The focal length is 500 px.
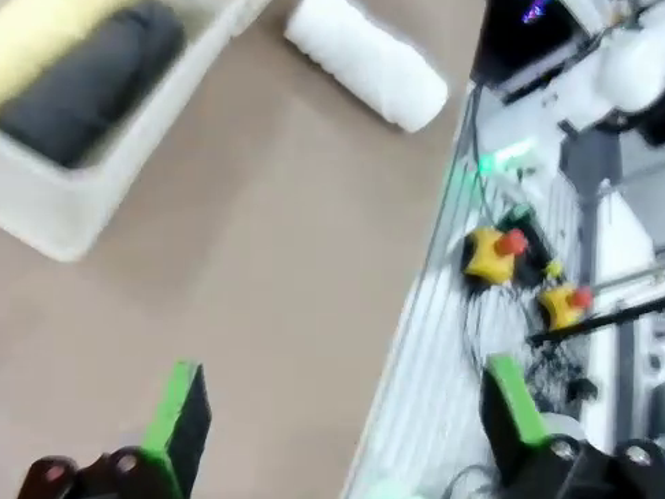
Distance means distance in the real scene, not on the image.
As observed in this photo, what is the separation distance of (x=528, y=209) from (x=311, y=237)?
0.577 meters

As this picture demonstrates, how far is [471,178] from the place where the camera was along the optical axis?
0.912 meters

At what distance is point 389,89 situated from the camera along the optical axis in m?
0.555

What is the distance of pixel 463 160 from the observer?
2.994 feet

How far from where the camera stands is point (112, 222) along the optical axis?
1.279ft

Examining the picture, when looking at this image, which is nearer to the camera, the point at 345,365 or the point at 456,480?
the point at 345,365

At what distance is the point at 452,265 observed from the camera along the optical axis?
0.812 meters

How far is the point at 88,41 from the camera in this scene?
34.3 centimetres

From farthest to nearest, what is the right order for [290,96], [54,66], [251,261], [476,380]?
[476,380] > [290,96] > [251,261] > [54,66]

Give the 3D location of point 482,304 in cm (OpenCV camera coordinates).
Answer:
(26.0, 9.6, 83.2)

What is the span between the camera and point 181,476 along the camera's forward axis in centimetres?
10.8

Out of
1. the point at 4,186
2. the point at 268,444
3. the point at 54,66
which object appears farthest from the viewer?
the point at 268,444

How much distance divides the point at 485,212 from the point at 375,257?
44.8cm

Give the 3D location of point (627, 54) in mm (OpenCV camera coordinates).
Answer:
(482, -316, 665)

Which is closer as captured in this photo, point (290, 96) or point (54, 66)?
point (54, 66)

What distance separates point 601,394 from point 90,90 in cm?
106.2

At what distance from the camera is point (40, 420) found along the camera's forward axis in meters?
0.311

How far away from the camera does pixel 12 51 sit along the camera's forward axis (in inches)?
11.95

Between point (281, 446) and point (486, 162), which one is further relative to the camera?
point (486, 162)

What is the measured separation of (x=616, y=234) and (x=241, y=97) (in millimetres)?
1109

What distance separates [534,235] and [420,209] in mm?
419

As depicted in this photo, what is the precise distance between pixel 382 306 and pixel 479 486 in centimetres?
42.1

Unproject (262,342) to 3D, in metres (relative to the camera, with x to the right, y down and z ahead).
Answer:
(-0.063, 0.084, 0.437)
